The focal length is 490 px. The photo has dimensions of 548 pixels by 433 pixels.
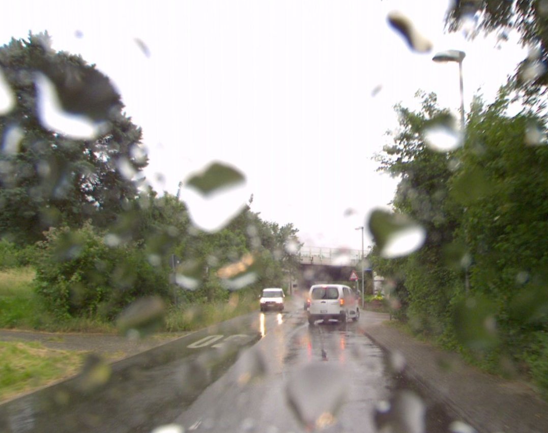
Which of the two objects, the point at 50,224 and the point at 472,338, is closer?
the point at 472,338

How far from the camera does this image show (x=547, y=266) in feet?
22.1

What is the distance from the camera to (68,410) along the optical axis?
17180 millimetres

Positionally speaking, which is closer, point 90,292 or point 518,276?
point 518,276

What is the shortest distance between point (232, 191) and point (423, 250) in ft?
159

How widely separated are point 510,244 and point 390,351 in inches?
190

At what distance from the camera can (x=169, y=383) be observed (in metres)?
8.29

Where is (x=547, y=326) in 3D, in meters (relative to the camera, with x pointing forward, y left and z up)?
(6.85, -4.04, -1.59)

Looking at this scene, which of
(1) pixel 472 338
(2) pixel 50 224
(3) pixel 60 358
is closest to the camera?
(1) pixel 472 338

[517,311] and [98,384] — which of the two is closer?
[517,311]

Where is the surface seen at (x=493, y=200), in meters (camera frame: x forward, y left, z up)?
(7.05, -3.21, 0.22)

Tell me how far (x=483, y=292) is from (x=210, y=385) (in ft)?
16.3

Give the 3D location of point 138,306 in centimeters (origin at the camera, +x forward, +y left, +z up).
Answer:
(1933, 520, -349)

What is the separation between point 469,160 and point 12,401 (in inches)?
301

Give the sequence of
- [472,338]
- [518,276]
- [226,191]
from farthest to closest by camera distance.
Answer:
[226,191] > [472,338] > [518,276]

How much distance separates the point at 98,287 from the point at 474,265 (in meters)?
14.1

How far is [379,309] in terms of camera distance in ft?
119

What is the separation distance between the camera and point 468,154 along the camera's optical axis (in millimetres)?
7340

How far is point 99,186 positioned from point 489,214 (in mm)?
22429

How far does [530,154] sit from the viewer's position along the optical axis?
6.64m

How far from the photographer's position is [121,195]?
25998 mm

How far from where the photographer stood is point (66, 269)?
59.5 ft

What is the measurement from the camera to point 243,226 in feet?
191
